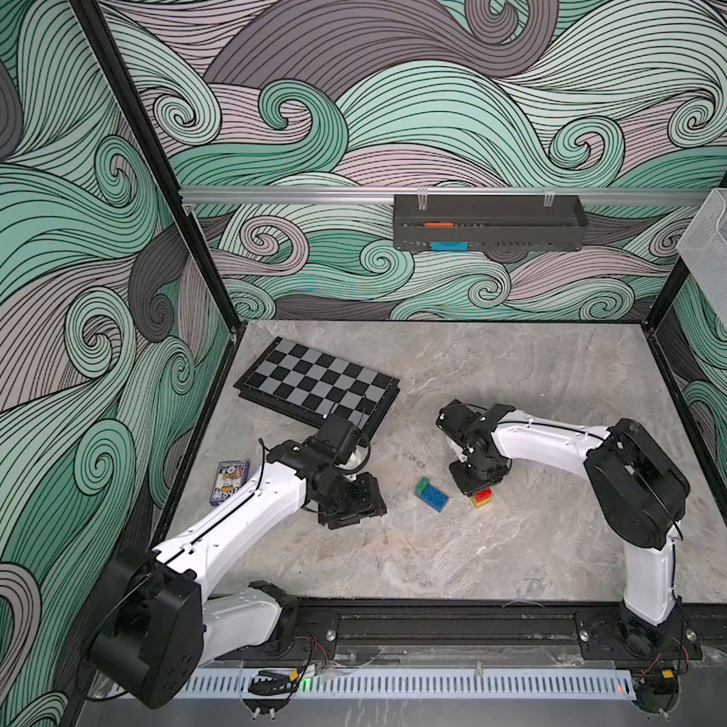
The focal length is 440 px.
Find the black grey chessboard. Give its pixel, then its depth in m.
(326, 392), 1.035 m
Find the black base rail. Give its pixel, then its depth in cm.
(338, 633), 75.6 cm
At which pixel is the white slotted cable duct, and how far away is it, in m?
(569, 683), 0.711 m
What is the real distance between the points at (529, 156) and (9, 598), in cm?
113.2
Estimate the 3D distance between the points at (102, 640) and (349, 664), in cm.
43.0
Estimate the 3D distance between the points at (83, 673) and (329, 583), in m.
0.407
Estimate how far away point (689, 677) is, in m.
0.709
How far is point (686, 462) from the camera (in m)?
0.964
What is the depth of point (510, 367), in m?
1.144
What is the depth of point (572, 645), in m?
0.740
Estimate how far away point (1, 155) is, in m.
0.591
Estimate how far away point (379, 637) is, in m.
0.761
